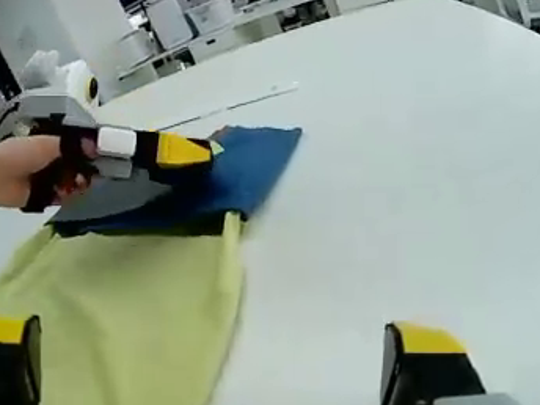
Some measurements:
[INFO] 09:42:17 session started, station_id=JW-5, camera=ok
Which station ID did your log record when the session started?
JW-5
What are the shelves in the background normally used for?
Storing things
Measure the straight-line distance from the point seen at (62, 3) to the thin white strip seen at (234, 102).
281.6 centimeters
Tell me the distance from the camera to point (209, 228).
27.3 centimeters
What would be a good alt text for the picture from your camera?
A hand-held black and yellow gripper reaches over blue and yellow-green fabric on a white table.
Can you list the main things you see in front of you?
I see a blue cloth, a yellow-green cloth, a white table, a hand at a black and yellow gripper, and shelves in the background.
